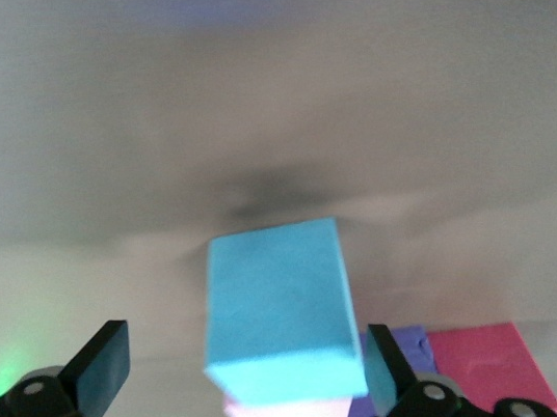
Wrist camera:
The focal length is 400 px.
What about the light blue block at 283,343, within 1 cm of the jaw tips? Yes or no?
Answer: No
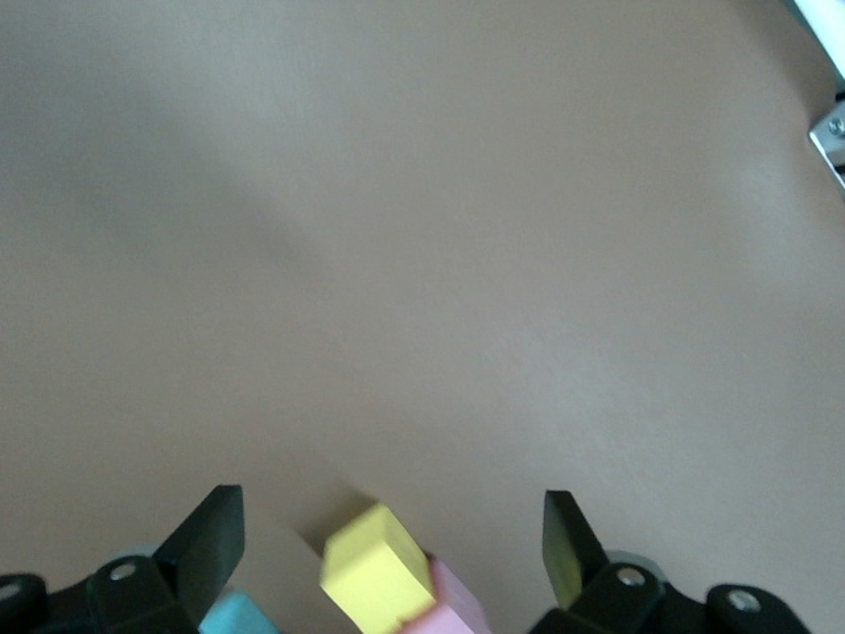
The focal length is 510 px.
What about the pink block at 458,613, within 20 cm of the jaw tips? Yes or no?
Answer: No
